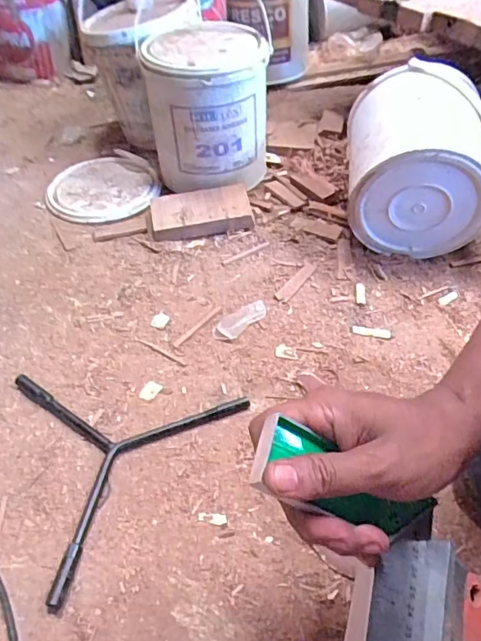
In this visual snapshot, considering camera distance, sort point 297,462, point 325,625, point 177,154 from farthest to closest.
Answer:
point 177,154
point 325,625
point 297,462

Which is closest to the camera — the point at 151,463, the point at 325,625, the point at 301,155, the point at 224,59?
the point at 325,625

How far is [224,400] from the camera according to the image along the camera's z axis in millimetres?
551

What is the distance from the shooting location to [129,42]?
2.567 ft

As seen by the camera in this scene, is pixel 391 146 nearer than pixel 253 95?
Yes

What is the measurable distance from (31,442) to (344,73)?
1.047m

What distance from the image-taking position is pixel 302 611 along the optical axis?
0.409 m

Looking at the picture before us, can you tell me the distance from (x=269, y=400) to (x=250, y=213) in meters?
0.318

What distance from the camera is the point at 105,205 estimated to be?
31.72 inches

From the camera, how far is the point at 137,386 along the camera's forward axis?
0.570 metres

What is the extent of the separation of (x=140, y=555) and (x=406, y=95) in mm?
607

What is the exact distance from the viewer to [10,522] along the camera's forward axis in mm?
465

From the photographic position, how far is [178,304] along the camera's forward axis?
662 mm

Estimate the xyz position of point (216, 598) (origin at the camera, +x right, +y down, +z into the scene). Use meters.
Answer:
(-0.019, 0.226, 0.418)

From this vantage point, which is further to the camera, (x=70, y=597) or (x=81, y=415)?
(x=81, y=415)

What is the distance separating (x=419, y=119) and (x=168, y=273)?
15.04 inches

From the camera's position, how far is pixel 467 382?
291mm

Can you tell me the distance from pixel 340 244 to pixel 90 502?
18.79 inches

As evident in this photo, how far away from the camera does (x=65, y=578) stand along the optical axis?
41.8 centimetres

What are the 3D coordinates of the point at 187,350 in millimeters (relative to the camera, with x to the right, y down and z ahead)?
(-63, 35, 605)

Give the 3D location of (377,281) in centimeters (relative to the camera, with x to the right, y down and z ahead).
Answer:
(18.4, -5.2, 68.8)

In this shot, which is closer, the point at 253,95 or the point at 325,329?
the point at 325,329

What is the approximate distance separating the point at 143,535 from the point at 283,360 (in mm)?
240
